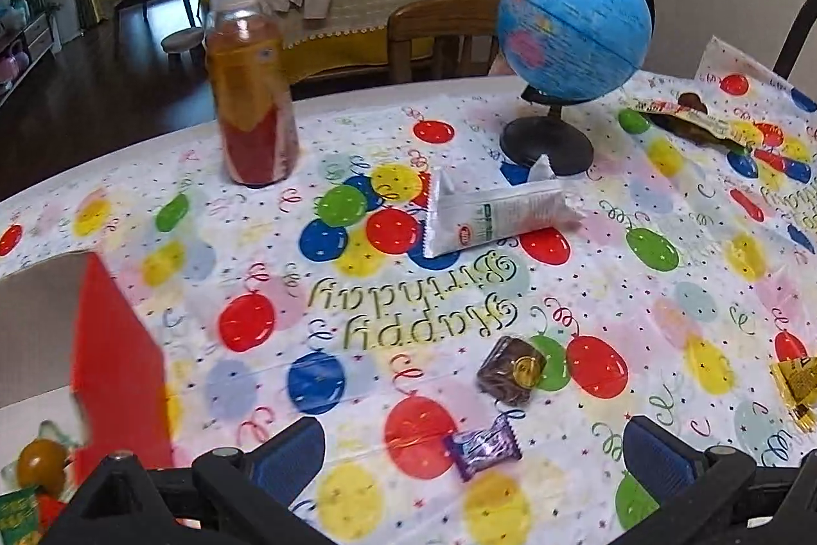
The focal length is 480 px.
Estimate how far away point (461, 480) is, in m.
0.265
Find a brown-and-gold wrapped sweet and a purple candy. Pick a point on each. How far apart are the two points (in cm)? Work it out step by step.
Brown-and-gold wrapped sweet: at (512, 370), depth: about 28.5 cm
Purple candy: at (481, 446), depth: about 27.2 cm
Gap across the image: about 4.8 cm
Depth gap = 28.5 - 27.2 = 1.3 cm
Distance = sqrt(gap across the image^2 + depth gap^2) = sqrt(4.8^2 + 1.3^2) = 5.0 cm
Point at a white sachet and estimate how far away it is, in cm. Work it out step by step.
Position in the image: (495, 213)
Opposite edges: (427, 215), (564, 187)
Size in the image = sqrt((564 - 427)^2 + (215 - 187)^2) = 140 px
Physical size: about 10.9 cm
Distance = focal length * physical size / size in the image = 480 * 10.9 / 140 = 37.4 cm
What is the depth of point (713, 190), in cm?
43.2
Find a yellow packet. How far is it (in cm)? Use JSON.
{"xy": [801, 384], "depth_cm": 30.5}
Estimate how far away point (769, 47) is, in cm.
68.4
